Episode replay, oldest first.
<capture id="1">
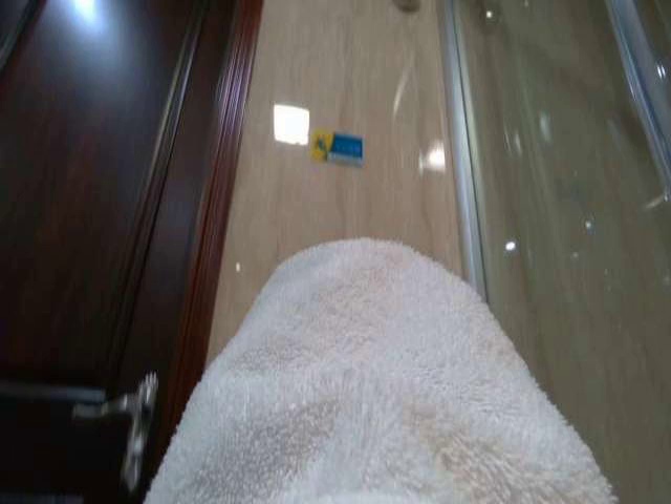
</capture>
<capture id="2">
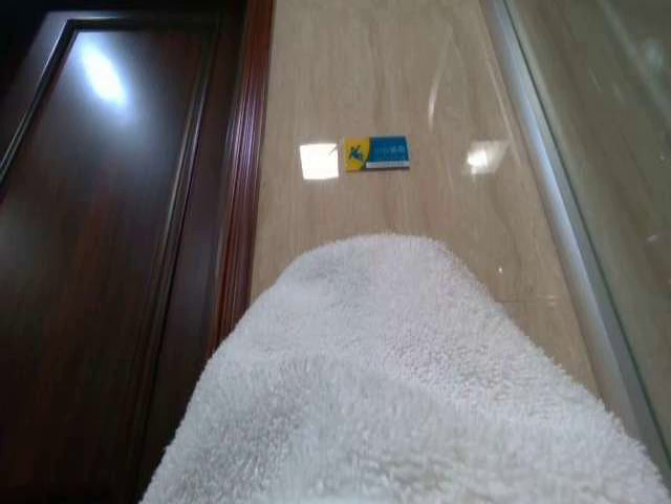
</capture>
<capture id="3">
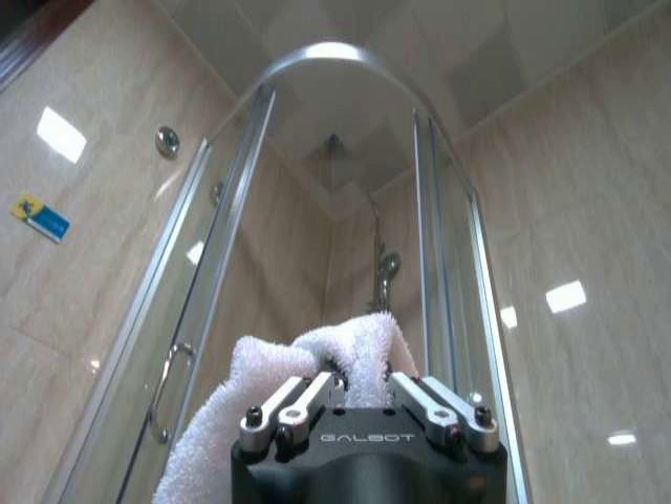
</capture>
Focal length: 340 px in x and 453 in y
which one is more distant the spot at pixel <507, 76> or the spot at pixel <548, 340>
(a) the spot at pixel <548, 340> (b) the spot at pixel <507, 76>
(b) the spot at pixel <507, 76>

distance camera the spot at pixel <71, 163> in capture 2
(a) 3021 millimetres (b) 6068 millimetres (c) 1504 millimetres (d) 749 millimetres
(d) 749 millimetres

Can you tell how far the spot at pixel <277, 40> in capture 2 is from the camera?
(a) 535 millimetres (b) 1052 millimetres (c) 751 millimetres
(c) 751 millimetres

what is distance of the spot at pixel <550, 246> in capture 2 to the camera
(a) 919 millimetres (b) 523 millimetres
(b) 523 millimetres

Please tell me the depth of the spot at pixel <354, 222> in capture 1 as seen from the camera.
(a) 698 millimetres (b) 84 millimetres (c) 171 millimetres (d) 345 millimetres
(a) 698 millimetres

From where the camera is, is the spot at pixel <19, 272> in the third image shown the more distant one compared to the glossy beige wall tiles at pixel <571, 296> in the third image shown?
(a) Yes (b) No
(b) No

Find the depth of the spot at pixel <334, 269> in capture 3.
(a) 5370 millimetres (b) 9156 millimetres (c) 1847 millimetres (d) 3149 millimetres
(c) 1847 millimetres

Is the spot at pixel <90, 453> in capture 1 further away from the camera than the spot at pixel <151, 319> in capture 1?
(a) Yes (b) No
(b) No

